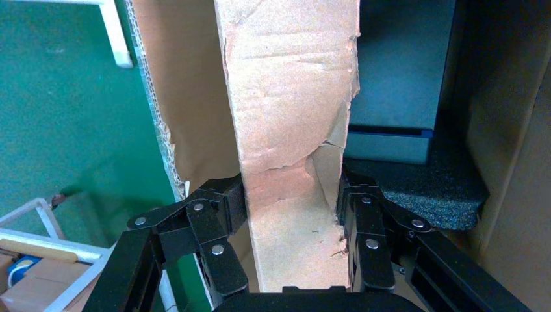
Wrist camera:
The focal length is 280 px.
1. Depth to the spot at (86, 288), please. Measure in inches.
28.2
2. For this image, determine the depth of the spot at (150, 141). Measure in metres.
0.841
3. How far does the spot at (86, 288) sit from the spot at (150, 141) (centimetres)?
41.2
